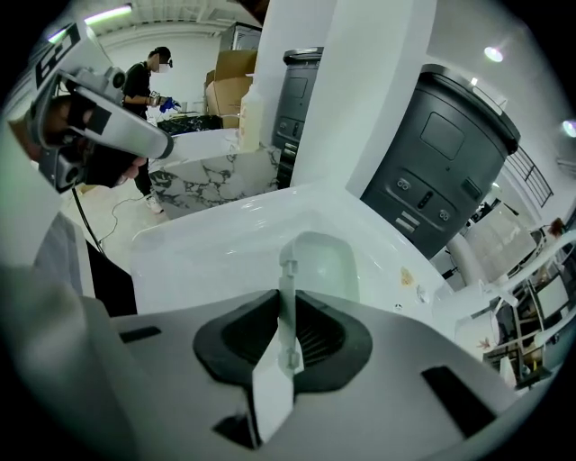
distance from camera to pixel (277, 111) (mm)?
765 millimetres
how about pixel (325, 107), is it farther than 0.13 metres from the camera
Yes
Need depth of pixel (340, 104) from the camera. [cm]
26.4 centimetres
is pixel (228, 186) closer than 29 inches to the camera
Yes
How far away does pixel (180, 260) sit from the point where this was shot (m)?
0.156 metres
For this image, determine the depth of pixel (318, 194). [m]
0.339 metres
